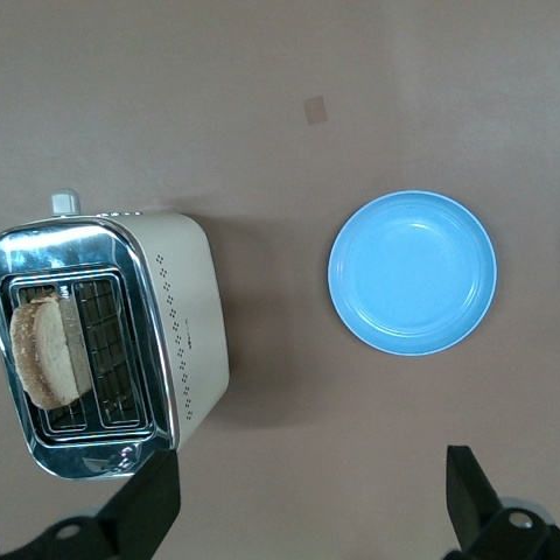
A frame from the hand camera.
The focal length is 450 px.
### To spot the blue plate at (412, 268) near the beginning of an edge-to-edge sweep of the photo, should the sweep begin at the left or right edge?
right

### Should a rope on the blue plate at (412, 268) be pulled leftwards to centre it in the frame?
yes

